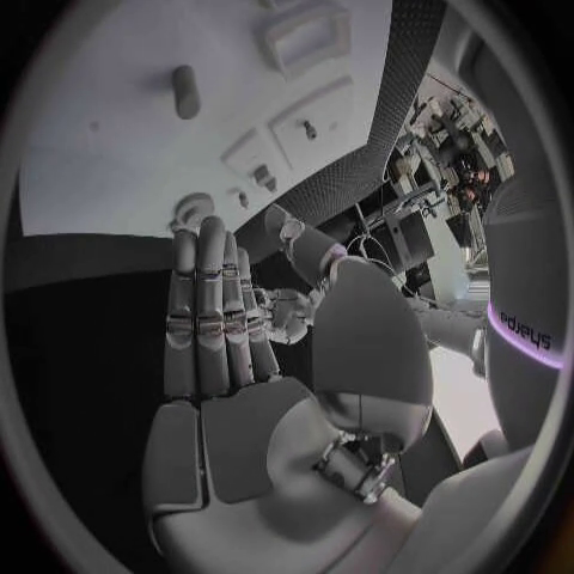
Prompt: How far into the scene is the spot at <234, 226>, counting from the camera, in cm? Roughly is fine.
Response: 34 cm.

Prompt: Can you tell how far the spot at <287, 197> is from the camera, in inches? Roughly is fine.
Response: 14 in.

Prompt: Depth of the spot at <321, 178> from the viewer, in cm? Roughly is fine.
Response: 33 cm.

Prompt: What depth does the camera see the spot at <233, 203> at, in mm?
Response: 266 mm.

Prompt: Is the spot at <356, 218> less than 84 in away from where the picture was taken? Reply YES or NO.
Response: YES.

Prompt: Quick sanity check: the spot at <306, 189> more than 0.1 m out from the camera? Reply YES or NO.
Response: YES.

